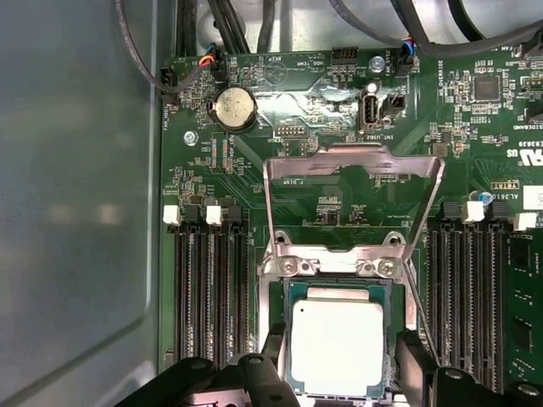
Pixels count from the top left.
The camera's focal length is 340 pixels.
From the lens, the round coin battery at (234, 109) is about 7 inches away.
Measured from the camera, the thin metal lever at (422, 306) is 6 inches away.
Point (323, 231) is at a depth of 7 inches.
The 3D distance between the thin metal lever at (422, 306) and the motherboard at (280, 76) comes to 5 inches.
